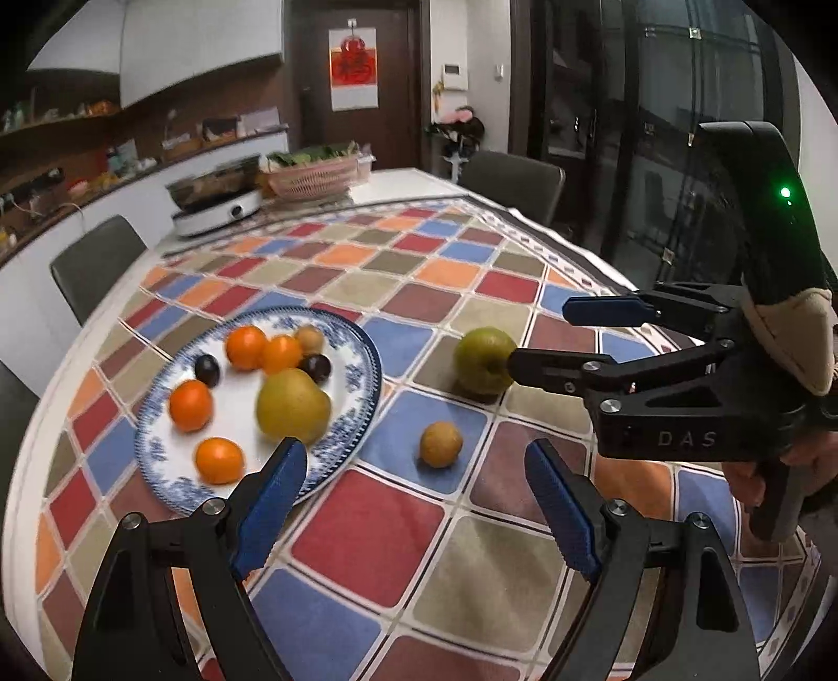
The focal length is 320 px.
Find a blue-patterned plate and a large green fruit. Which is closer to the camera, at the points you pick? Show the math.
Blue-patterned plate: pixel (164, 450), depth ~ 18.2 cm
Large green fruit: pixel (481, 355), depth ~ 21.4 cm
Comparison: 18.2 < 21.4
Closer to the camera: blue-patterned plate
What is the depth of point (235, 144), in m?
1.306
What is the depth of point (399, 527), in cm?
16.3
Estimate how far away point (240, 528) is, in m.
0.066
